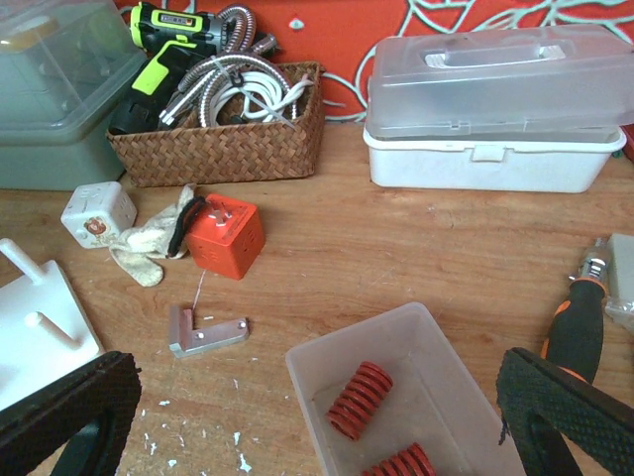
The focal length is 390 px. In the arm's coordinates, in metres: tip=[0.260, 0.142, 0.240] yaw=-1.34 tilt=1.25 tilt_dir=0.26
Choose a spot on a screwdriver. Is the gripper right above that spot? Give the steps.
Screwdriver: at (581, 333)
Spot straight below the gripper: below the picture
Error right in the picture ≈ 0.183 m
Error up in the picture ≈ 0.111 m
Picture right, in the arm's axes = (cos(yaw), sin(yaw)) = (cos(-1.34), sin(-1.34)) = (0.229, -0.973)
Picture up, in the arm's axes = (-sin(yaw), cos(yaw)) = (0.973, 0.229)
Move = error right · picture right + error up · picture up = 0.183 · (0.229, -0.973) + 0.111 · (0.973, 0.229) = (0.150, -0.153) m
New position = tip + move = (0.260, 0.142) + (0.150, -0.153) = (0.410, -0.011) m
Length of the move = √(0.150² + (-0.153)²) = 0.214 m
Lined up (within 0.02 m)? 0.214 ≥ 0.02, so no
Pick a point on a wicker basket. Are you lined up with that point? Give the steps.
Wicker basket: at (223, 150)
Spot straight below the gripper: below the picture
Error right in the picture ≈ -0.135 m
Error up in the picture ≈ 0.359 m
Picture right, in the arm's axes = (cos(yaw), sin(yaw)) = (cos(-1.34), sin(-1.34)) = (0.229, -0.973)
Picture up, in the arm's axes = (-sin(yaw), cos(yaw)) = (0.973, 0.229)
Move = error right · picture right + error up · picture up = -0.135 · (0.229, -0.973) + 0.359 · (0.973, 0.229) = (0.318, 0.214) m
New position = tip + move = (0.260, 0.142) + (0.318, 0.214) = (0.578, 0.356) m
Length of the move = √(0.318² + 0.214²) = 0.383 m
Lined up (within 0.02 m)? 0.383 ≥ 0.02, so no
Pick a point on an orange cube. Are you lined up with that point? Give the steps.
Orange cube: at (224, 237)
Spot straight below the gripper: below the picture
Error right in the picture ≈ -0.110 m
Error up in the picture ≈ 0.215 m
Picture right, in the arm's axes = (cos(yaw), sin(yaw)) = (cos(-1.34), sin(-1.34)) = (0.229, -0.973)
Picture up, in the arm's axes = (-sin(yaw), cos(yaw)) = (0.973, 0.229)
Move = error right · picture right + error up · picture up = -0.110 · (0.229, -0.973) + 0.215 · (0.973, 0.229) = (0.184, 0.156) m
New position = tip + move = (0.260, 0.142) + (0.184, 0.156) = (0.444, 0.298) m
Length of the move = √(0.184² + 0.156²) = 0.241 m
Lined up (within 0.02 m)? 0.241 ≥ 0.02, so no
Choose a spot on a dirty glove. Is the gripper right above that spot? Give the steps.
Dirty glove: at (148, 248)
Spot straight below the gripper: below the picture
Error right in the picture ≈ -0.197 m
Error up in the picture ≈ 0.223 m
Picture right, in the arm's axes = (cos(yaw), sin(yaw)) = (cos(-1.34), sin(-1.34)) = (0.229, -0.973)
Picture up, in the arm's axes = (-sin(yaw), cos(yaw)) = (0.973, 0.229)
Move = error right · picture right + error up · picture up = -0.197 · (0.229, -0.973) + 0.223 · (0.973, 0.229) = (0.172, 0.243) m
New position = tip + move = (0.260, 0.142) + (0.172, 0.243) = (0.432, 0.385) m
Length of the move = √(0.172² + 0.243²) = 0.298 m
Lined up (within 0.02 m)? 0.298 ≥ 0.02, so no
